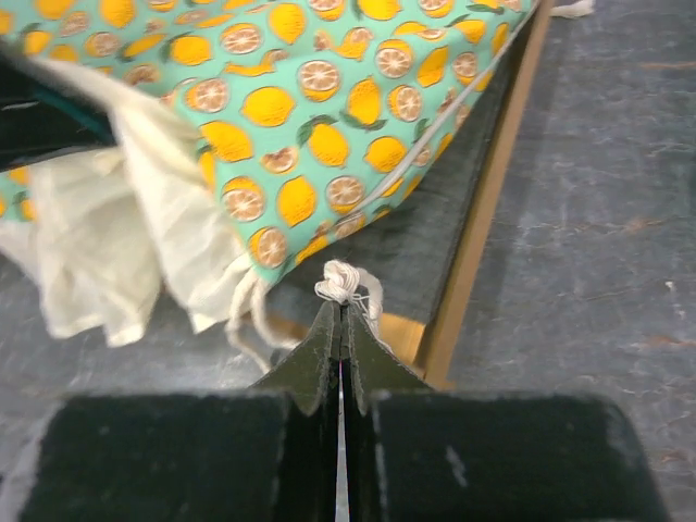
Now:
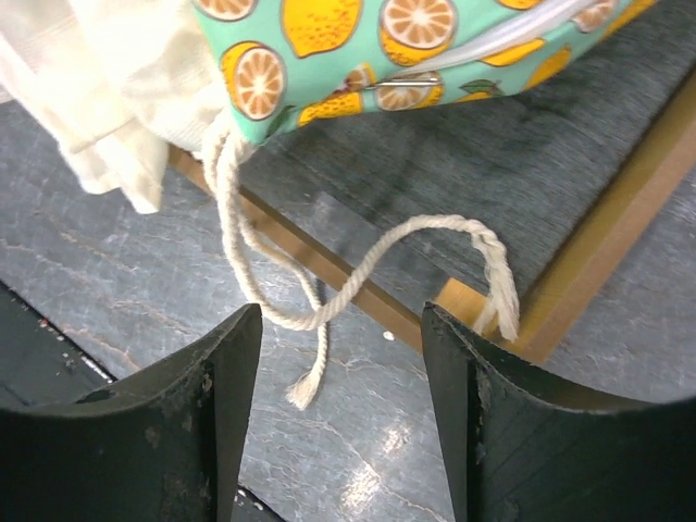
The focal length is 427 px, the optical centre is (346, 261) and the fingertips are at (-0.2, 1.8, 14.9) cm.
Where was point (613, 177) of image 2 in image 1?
[459, 230]
